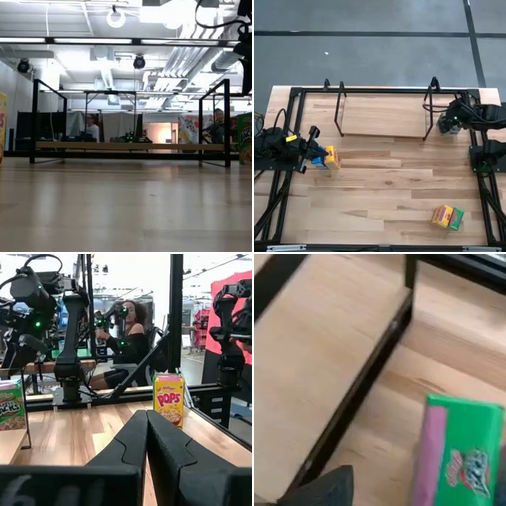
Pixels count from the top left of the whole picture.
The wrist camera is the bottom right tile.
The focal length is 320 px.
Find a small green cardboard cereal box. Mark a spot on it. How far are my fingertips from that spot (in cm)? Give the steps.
Where the fingertips would meet: pixel (443, 470), depth ≈ 10.9 cm
Small green cardboard cereal box: pixel (455, 475), depth ≈ 14.8 cm
Forward = object depth − fingertip depth = 14.8 − 10.9 = 3.9 cm
Right of the fingertips ≈ 0.9 cm
Down from the fingertips ≈ 0.9 cm
Distance = √(forward² + right² + down²) = √(3.9² + 0.9² + 0.9²) = 4.1 cm
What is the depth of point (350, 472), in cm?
9.7
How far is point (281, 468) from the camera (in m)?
0.227
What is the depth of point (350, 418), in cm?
28.5
